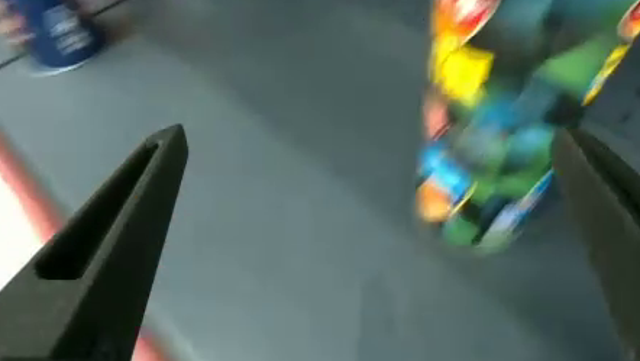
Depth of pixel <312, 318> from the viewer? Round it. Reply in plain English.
26 centimeters, roughly.
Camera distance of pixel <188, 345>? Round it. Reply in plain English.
26 centimeters.
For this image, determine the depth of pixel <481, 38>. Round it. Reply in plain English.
Roughly 16 centimeters.
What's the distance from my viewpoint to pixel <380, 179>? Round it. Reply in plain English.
Estimated at 31 centimeters.
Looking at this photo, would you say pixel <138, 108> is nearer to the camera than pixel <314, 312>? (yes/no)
no
